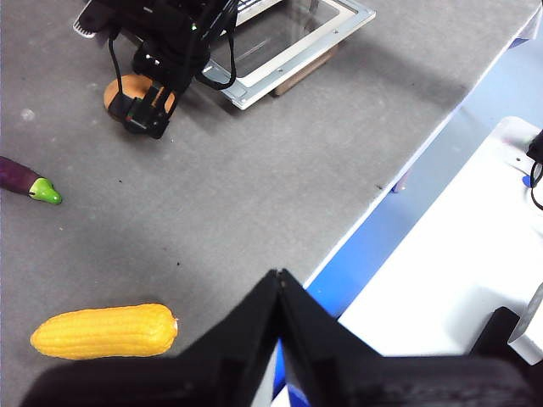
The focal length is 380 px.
Would pulling the eggplant to the left bring it closer to the centre of the photo? -> No.
Going left to right through the image, is the eggplant the first of the eggplant and the yellow corn cob you would count? -> Yes.
Which direction, right or left, do you sweep the yellow corn cob to get it farther from the gripper, as the camera sees it? -> Left.
If a banner gradually covered the image from the top down, which of the yellow corn cob or the eggplant would be hidden first? -> The eggplant.
